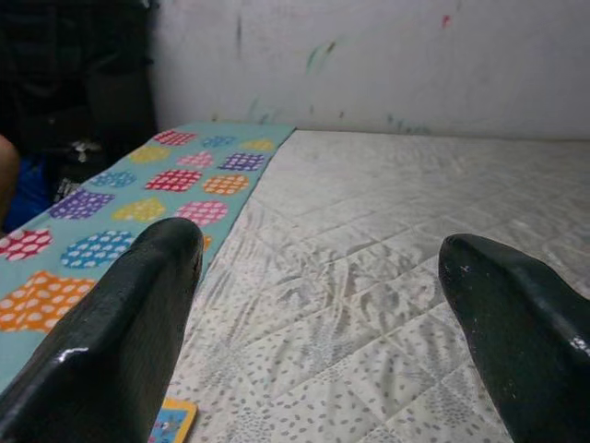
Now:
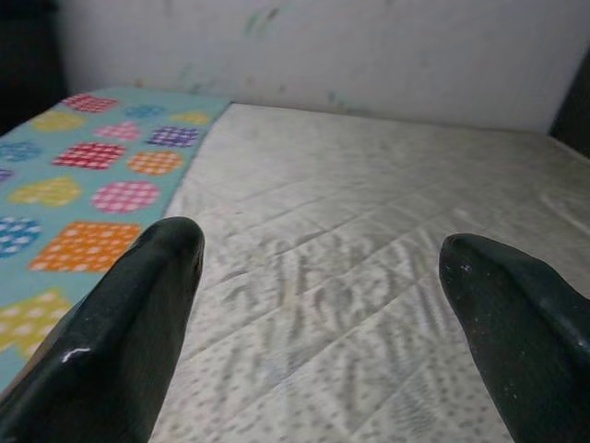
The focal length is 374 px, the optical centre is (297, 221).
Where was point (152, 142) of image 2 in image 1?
[224, 167]
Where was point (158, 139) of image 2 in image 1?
[229, 165]
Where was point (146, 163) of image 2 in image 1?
[218, 185]
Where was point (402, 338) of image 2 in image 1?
[444, 338]
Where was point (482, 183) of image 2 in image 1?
[547, 194]
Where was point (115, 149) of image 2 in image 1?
[193, 175]
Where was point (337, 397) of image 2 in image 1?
[376, 386]
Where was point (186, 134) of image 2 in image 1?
[253, 159]
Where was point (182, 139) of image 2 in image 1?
[249, 164]
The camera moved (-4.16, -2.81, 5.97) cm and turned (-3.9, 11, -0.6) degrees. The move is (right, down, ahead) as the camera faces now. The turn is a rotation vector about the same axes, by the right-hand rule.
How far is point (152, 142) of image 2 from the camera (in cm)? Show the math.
Same point in image 1: (224, 167)
Lens distortion: small
With the camera's turn undone = (224, 167) rotated by (3.9, -11, 0.6) degrees = (145, 135)
Shift in x = 145 − 152 = -7 px, too small to triangulate
Depth ≈ 96.2 cm
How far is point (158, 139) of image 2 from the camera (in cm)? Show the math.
Same point in image 1: (229, 165)
Lens distortion: small
With the camera's turn undone = (229, 165) rotated by (3.9, -11, 0.6) degrees = (150, 133)
Shift in x = 150 − 158 = -8 px, too small to triangulate
Depth ≈ 98.2 cm
